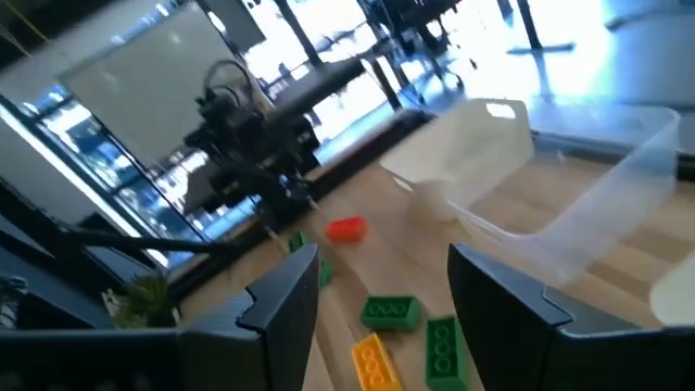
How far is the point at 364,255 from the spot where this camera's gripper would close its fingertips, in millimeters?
428

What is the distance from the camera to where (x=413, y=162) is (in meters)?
0.584

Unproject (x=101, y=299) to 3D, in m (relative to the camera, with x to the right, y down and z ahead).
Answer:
(-0.488, 0.198, 0.671)

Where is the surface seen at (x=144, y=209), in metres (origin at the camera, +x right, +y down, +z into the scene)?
(-1.991, 0.117, 3.324)

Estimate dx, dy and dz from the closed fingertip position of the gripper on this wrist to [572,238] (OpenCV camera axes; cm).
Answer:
(18.3, 1.8, 19.7)

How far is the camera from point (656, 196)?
0.334 metres

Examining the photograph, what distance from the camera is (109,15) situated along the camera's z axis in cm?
273.9

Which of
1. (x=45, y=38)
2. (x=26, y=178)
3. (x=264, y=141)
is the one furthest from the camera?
(x=26, y=178)

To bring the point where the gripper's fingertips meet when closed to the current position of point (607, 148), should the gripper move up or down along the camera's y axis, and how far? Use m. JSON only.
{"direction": "up", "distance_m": 0.078}

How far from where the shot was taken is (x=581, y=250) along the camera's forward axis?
0.319 m

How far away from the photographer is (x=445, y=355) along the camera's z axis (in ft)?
1.029

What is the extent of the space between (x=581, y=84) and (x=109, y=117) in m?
3.646

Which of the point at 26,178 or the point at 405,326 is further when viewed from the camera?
the point at 26,178

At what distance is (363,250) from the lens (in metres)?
0.544

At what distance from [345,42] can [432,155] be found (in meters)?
2.769

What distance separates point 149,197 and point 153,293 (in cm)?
310.9

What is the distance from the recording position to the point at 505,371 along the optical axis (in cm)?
7.3

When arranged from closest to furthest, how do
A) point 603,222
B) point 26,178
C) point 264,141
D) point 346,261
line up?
point 603,222
point 346,261
point 264,141
point 26,178

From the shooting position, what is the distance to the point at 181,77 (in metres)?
2.926

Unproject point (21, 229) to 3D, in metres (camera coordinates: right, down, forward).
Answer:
(-0.574, 0.057, 0.599)

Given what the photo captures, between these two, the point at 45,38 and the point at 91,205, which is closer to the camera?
the point at 45,38

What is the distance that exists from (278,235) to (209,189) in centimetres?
47.0

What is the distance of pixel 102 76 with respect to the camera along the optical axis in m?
2.800

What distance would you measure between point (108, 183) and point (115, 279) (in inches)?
122.57

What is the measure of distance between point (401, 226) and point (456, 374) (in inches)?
10.55

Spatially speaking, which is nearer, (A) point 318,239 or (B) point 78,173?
(A) point 318,239

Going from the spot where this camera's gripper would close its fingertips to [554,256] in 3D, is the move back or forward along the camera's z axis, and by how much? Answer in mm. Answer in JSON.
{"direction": "forward", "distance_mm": 198}
